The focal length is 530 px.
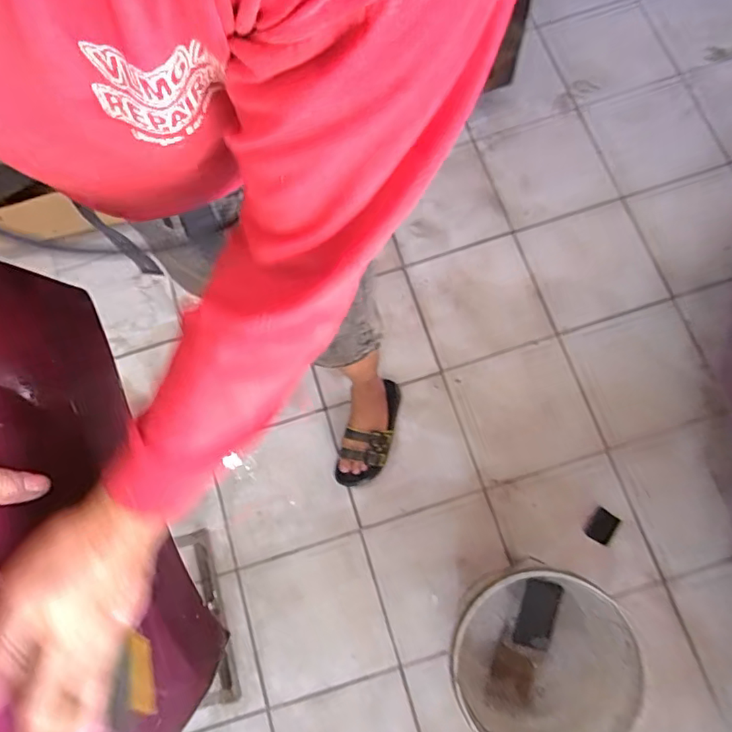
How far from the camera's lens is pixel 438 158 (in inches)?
10.45

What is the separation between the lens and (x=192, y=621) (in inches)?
20.48

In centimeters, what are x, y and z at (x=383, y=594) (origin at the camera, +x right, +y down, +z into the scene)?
(3.9, 50.2, 114.6)

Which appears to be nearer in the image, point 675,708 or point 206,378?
point 206,378

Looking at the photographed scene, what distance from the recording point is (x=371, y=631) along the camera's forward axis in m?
1.133

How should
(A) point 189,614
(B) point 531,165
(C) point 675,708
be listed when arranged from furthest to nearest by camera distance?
(B) point 531,165 → (C) point 675,708 → (A) point 189,614

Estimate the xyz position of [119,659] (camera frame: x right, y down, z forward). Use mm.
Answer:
(-186, 222, 396)

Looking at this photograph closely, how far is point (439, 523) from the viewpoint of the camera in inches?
46.55

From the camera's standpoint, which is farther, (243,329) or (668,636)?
(668,636)

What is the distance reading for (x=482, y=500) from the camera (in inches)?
47.06

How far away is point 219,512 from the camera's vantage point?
1222mm

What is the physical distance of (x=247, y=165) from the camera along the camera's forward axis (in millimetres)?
277

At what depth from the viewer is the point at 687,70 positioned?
142.5cm

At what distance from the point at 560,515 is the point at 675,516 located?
0.251m

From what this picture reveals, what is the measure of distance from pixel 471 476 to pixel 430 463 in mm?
96

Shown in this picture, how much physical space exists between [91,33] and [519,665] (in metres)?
1.079

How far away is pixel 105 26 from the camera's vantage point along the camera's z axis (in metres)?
0.204

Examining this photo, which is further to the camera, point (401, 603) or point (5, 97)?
point (401, 603)

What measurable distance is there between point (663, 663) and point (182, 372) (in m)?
1.176

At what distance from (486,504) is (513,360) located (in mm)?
345

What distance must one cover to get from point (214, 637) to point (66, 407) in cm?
28.3

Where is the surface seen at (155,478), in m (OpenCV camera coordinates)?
(-0.144, 0.077, 0.361)

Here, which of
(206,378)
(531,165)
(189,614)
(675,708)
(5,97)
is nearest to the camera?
(5,97)
